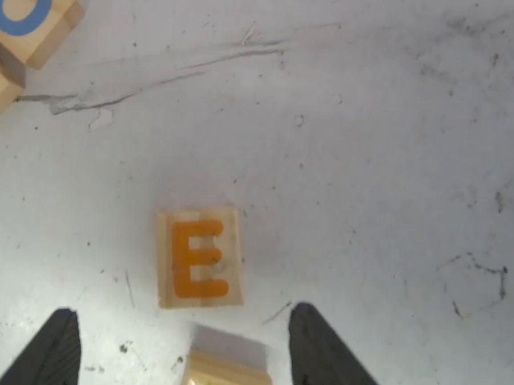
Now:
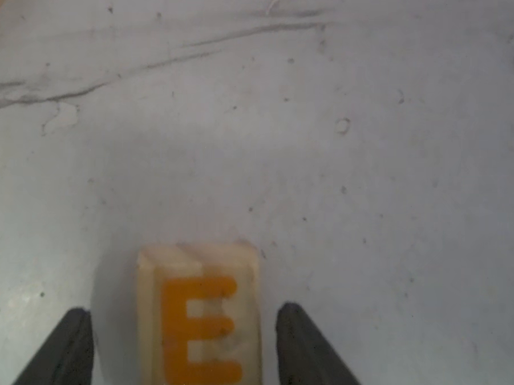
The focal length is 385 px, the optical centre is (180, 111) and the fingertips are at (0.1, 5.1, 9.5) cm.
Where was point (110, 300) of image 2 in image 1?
[136, 247]
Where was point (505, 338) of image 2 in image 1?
[427, 275]
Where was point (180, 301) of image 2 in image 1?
[184, 238]
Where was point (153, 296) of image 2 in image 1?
[166, 235]
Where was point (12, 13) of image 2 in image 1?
[68, 49]
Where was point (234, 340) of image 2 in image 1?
[222, 265]
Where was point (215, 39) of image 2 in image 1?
[207, 62]
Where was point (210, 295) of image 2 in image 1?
[204, 233]
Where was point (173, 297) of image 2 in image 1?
[179, 235]
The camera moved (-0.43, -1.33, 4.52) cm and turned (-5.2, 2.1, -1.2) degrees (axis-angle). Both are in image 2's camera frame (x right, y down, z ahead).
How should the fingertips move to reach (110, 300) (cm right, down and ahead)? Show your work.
Same point in image 1: (136, 247)
Lens distortion: small
With the camera's turn undone = (136, 247) rotated by (5.2, -2.1, 1.2) degrees = (121, 208)
Disparity in y = 208 - 300 = -92 px
Pixels from centre = 208 - 111 = 97 px
Depth = (focal length * move down - pixels from centre * move ahead) / disparity = (385 * (-1.33) - 97 * 4.52) / (-92) = (-512.05 - 438.44) / (-92) = -950.49 / (-92) = 10.3 cm
Right of the camera ~ -1.9 cm
Down from the camera ~ 4.7 cm
From the fingertips = (right, down, depth) - fingertips = (-1.9, 4.7, 10.3) - (0.1, 5.1, 9.5) = (-2.0, -0.4, 0.8) cm
Between the fingers? maybe
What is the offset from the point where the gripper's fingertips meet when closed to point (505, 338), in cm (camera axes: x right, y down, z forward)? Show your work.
Same point in image 1: (427, 275)
Lens distortion: small
With the camera's turn undone = (427, 275) rotated by (5.2, -2.1, 1.2) degrees = (397, 237)
Disparity in x = 397 - 505 = -108 px
Pixels from centre = 397 - 180 = 217 px
Depth = (focal length * move right - pixels from centre * move ahead) / disparity = (385 * (-0.43) - 217 * 4.52) / (-108) = (-165.55 - 980.84) / (-108) = -1146.39 / (-108) = 10.6 cm
Right of the camera ~ 9.0 cm
Down from the camera ~ 5.9 cm
From the fingertips = (right, down, depth) - fingertips = (9.0, 5.9, 10.6) - (0.1, 5.1, 9.5) = (8.9, 0.8, 1.1) cm
Between the fingers? no
